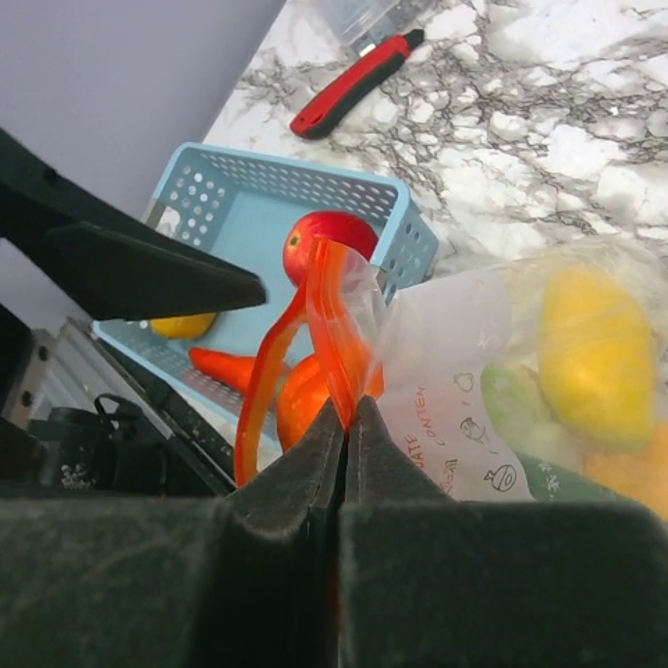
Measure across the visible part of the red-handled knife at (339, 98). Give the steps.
Physical span ≈ 15.2 cm
Opposite edges: (300, 135), (413, 30)
Apparent span = √((413 − 300)² + (135 − 30)²) = 154 px
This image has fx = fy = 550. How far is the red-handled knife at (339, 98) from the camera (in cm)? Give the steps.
Depth = focal length × physical span ÷ apparent span = 550 × 15.2 ÷ 154 = 54.3 cm
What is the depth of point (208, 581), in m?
0.033
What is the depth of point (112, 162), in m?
0.667
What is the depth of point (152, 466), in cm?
51.9
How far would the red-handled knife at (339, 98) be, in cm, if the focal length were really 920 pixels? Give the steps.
Depth = focal length × physical span ÷ apparent span = 920 × 15.2 ÷ 154 = 90.8 cm
